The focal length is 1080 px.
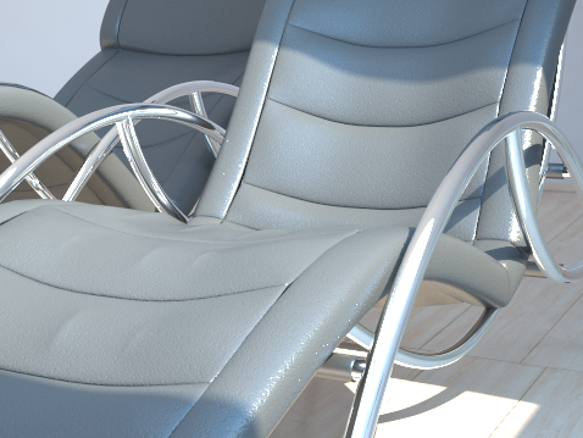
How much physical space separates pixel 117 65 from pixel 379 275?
2.22m

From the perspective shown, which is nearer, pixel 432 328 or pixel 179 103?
pixel 432 328

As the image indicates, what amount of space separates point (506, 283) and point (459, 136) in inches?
14.4

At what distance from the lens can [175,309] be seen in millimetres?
1366

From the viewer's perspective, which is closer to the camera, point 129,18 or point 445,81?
point 445,81

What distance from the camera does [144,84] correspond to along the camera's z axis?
330 centimetres

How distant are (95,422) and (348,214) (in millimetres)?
1063

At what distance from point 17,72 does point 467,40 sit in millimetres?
4349

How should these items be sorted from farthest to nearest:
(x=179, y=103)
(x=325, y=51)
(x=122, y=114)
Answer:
(x=179, y=103), (x=325, y=51), (x=122, y=114)

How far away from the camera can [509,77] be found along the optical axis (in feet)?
6.97

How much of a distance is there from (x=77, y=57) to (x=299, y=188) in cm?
393

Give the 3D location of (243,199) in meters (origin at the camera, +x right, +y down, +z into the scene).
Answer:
(-0.10, -0.04, 2.25)

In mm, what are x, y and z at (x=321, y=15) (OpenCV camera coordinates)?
(68, -459, 2417)

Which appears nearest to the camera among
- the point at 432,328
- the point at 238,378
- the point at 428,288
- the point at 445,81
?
the point at 238,378

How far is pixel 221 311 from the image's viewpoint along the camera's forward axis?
1.31 meters

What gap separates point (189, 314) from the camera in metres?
1.33

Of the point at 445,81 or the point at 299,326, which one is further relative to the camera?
the point at 445,81

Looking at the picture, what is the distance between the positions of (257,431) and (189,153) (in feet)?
5.90

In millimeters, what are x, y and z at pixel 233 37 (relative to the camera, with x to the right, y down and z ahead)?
(-179, -562, 3309)

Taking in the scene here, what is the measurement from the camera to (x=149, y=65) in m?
3.38

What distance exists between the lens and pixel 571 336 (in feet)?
9.21

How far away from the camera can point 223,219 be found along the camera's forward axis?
2337mm

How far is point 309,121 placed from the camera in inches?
90.7
